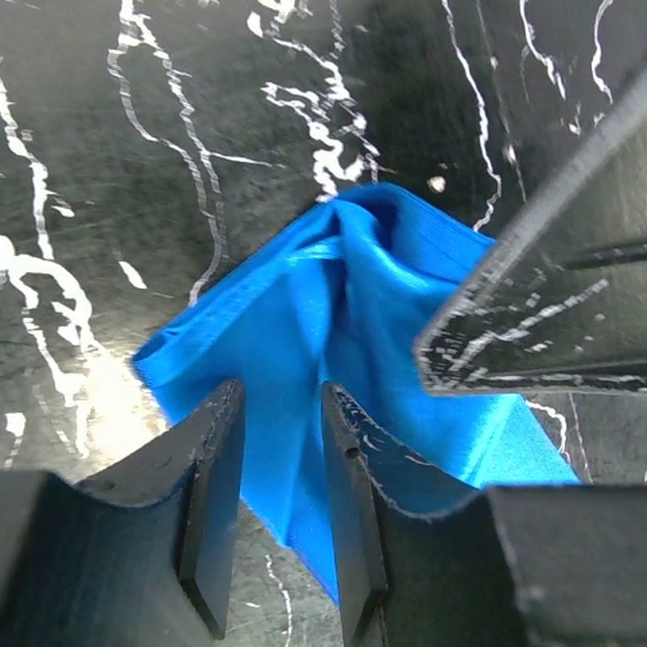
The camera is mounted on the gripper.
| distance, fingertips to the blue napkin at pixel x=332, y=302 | 35 millimeters. |
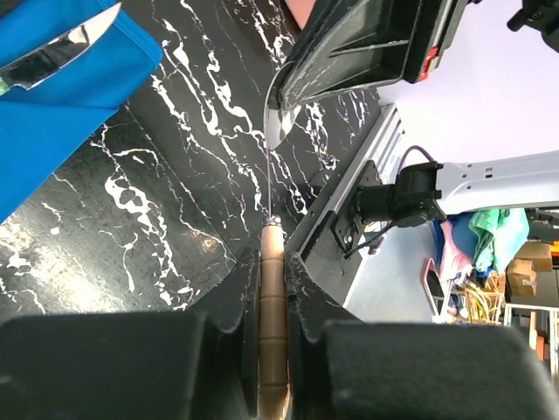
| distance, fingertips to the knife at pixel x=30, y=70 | 225 millimeters. |
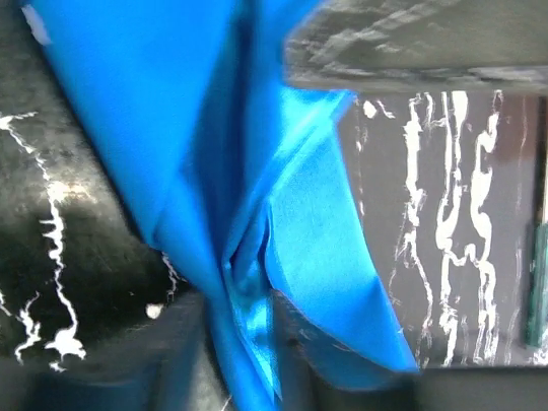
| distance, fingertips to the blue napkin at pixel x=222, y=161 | 51 millimeters. |
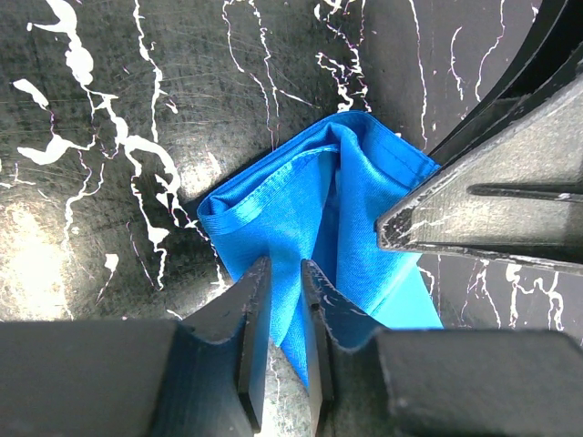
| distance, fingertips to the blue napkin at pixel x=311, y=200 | 34 millimeters. |
